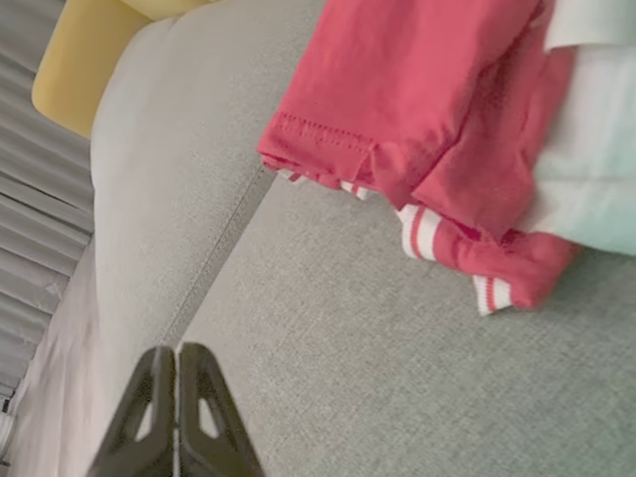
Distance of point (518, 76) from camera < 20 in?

Yes.

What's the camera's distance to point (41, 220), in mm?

3477 mm.

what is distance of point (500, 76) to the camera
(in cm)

18.9 cm.

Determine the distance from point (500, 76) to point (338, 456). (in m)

0.130 m.

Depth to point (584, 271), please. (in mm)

177 mm.

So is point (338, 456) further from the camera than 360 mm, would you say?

No.

